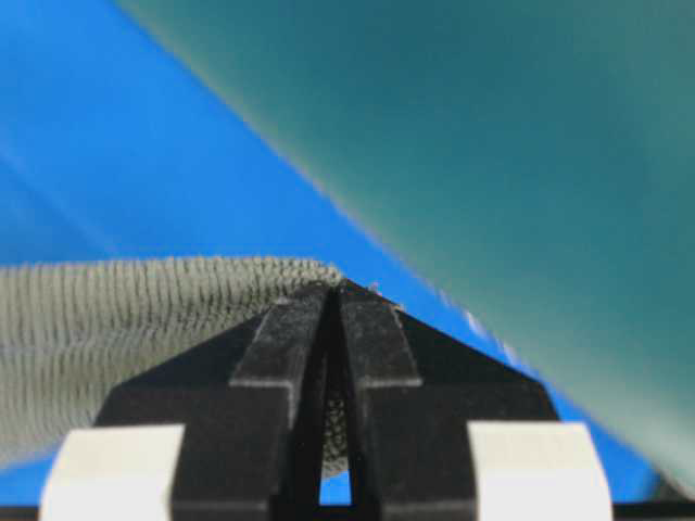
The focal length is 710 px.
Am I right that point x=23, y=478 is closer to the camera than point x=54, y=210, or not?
Yes
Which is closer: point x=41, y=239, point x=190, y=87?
Point x=41, y=239, it seems.
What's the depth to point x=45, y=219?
Estimated at 42.5 centimeters.
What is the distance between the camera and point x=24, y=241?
Looks like 41.6 centimeters.
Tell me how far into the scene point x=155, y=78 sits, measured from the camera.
It's about 48.1 centimeters away.
